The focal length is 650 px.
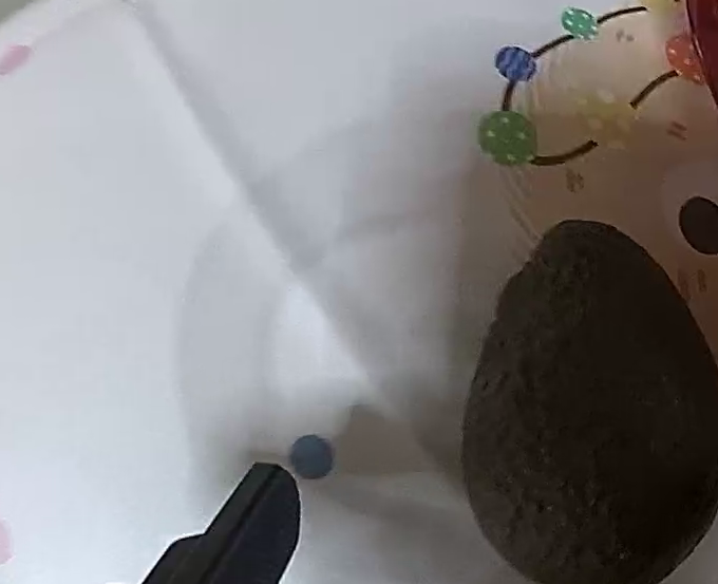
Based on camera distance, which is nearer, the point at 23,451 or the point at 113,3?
the point at 23,451

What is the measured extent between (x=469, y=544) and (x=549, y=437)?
0.176 feet

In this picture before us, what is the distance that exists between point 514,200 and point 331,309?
0.058m

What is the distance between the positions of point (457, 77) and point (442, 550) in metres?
0.129

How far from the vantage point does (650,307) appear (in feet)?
0.381

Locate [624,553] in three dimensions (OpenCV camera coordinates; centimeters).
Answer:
(4.6, 4.8, 10.4)

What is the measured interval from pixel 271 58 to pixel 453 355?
9.8 centimetres

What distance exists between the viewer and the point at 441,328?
0.531ft

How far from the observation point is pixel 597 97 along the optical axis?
182 mm

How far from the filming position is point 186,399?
0.155 m

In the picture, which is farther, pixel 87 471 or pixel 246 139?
pixel 246 139

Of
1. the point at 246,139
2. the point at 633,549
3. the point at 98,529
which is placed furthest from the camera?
the point at 246,139

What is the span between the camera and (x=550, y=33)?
187 millimetres

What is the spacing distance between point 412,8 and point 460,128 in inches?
1.74

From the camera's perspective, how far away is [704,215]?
0.569ft

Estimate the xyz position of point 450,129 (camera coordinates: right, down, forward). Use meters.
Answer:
(0.024, -0.045, 0.176)

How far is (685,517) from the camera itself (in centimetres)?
10.4

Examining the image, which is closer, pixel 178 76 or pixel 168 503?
pixel 168 503

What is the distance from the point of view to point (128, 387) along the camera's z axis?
155 mm

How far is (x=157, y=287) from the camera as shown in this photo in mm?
161

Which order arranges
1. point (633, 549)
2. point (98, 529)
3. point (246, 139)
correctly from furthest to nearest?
point (246, 139), point (98, 529), point (633, 549)

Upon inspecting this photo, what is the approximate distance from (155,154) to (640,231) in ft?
0.450

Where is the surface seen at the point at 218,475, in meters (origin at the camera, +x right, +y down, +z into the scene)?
(-0.035, 0.043, 0.150)
